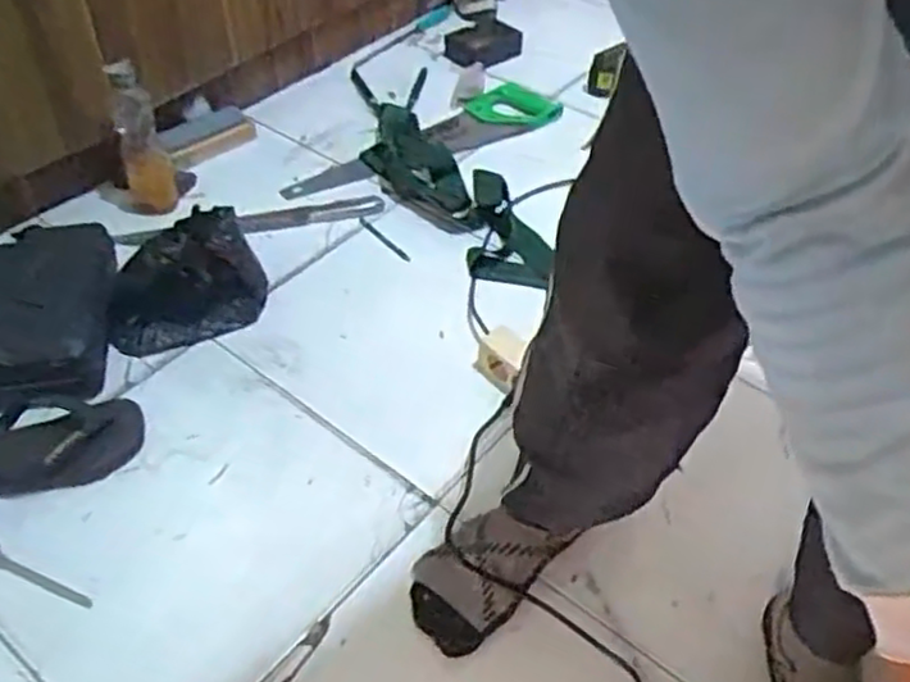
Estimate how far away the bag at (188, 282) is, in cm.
108.5
